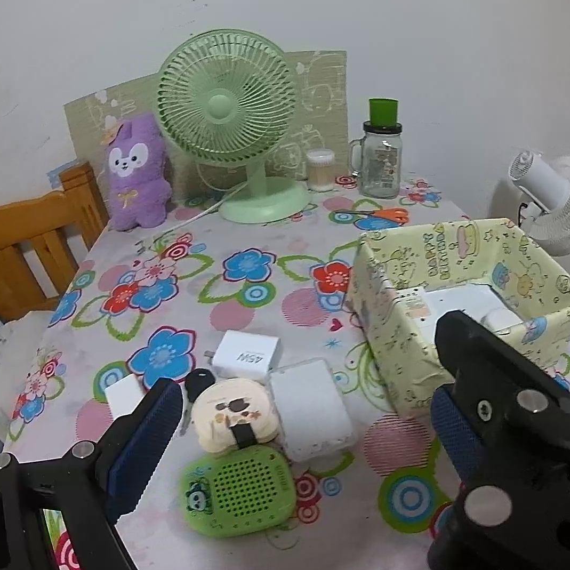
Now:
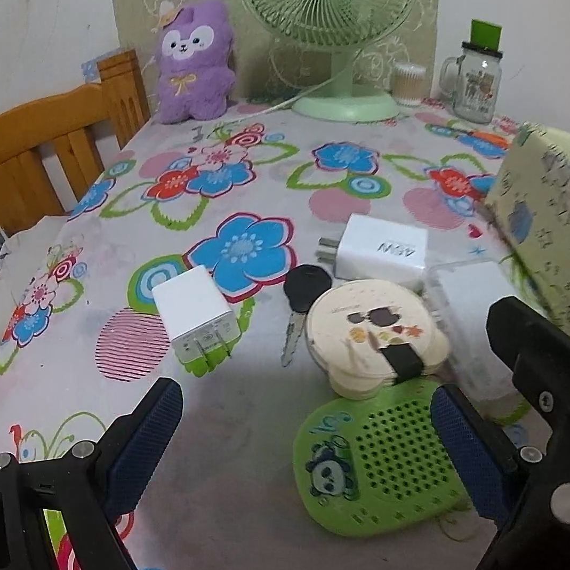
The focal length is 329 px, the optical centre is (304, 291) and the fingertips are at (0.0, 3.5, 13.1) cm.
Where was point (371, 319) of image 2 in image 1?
[230, 407]
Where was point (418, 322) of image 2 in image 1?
[260, 408]
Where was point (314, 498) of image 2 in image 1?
[188, 512]
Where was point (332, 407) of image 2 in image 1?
[202, 461]
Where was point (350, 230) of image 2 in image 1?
[222, 346]
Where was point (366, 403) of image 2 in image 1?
[221, 459]
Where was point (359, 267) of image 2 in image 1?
[230, 370]
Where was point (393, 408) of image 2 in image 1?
[238, 463]
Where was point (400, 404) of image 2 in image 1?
[242, 461]
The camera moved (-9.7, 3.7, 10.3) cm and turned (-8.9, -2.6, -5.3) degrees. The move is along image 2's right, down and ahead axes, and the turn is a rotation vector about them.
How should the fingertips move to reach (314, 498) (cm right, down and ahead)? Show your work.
In image 1: (188, 512)
Lens distortion: too large to triangulate
Depth ~ 12.4 cm
Right of the camera ~ 0.4 cm
Down from the camera ~ 9.1 cm
Offset = (right, down, depth) - fingertips = (0.4, 9.1, 12.4) - (0.0, 3.5, 13.1) = (0.4, 5.6, -0.7) cm
Between the fingers? no
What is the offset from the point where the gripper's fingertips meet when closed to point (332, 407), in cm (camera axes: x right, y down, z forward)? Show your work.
In image 1: (202, 461)
Lens distortion: too large to triangulate
Depth ~ 15.3 cm
Right of the camera ~ 1.4 cm
Down from the camera ~ 5.7 cm
Offset = (right, down, depth) - fingertips = (1.4, 5.7, 15.3) - (0.0, 3.5, 13.1) = (1.4, 2.2, 2.2) cm
Between the fingers? no
